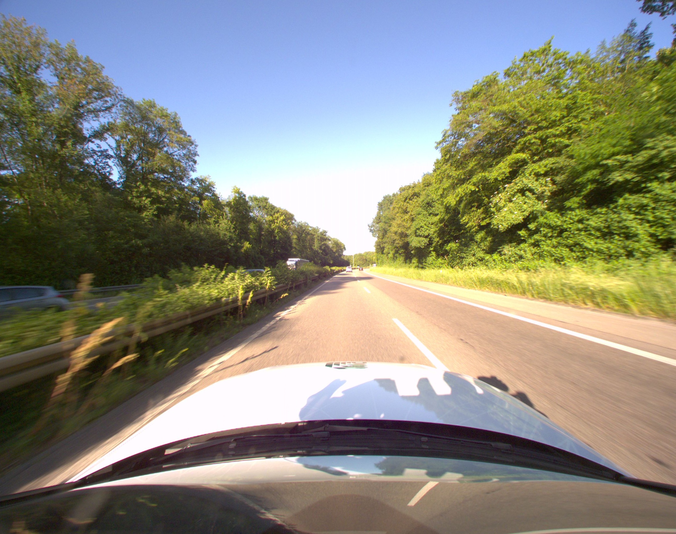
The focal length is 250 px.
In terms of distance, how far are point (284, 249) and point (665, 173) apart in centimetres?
6867

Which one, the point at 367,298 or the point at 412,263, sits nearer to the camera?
the point at 367,298

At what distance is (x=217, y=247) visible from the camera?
38978 mm

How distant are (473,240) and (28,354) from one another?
86.1 ft

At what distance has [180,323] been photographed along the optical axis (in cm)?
474

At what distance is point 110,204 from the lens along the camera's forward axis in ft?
87.1

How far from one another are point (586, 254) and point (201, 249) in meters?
37.7

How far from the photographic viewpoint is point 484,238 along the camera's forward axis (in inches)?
870

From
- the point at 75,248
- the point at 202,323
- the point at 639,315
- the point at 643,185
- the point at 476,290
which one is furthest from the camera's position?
the point at 75,248

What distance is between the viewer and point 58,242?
1804 cm

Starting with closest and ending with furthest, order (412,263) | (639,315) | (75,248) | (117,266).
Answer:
1. (639,315)
2. (75,248)
3. (117,266)
4. (412,263)

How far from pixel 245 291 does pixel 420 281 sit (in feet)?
66.4

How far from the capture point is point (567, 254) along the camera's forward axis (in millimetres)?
13612

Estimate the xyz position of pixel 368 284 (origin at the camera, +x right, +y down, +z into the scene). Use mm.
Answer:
(2275, 1650, 22110)

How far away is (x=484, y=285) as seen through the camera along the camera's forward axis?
49.1 feet

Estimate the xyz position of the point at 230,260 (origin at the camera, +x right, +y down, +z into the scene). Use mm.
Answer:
(-18949, -851, 42703)

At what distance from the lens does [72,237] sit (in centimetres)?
1829

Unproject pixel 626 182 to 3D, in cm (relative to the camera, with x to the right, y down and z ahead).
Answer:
(1211, -349, 1078)

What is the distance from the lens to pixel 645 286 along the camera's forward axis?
24.2ft

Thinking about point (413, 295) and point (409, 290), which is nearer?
point (413, 295)

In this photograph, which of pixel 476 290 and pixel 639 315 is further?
pixel 476 290

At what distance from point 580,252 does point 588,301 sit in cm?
609

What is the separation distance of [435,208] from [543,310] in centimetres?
2379
